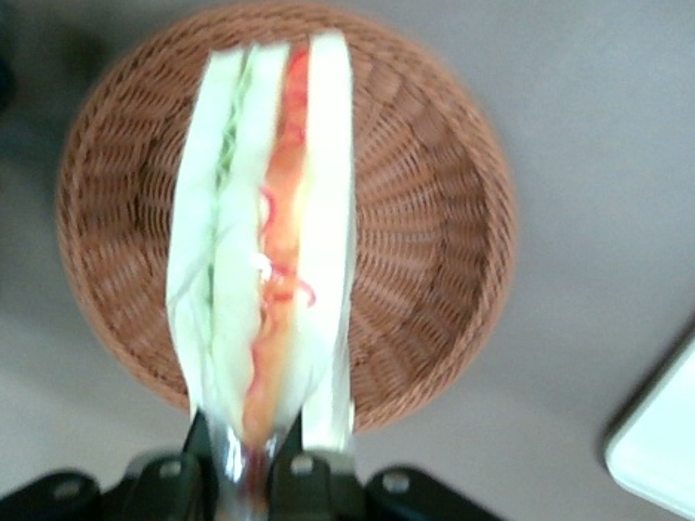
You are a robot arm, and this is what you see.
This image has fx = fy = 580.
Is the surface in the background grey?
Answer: Yes, the surface is grey.
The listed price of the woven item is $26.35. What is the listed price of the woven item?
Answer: The listed price is $26.35.
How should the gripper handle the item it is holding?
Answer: It should hold the item gently, so that it is not crushed and its filling does not come out.
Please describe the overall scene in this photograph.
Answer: A sandwich with a red and orange filling is held by a dark gripper above a round, brown woven basket. The basket rests on a plain grey surface. Part of a white object with a rounded corner is visible at the right edge.
Camera distance of the sandwich @ (266, 239), in centimetres?
Answer: 15.6
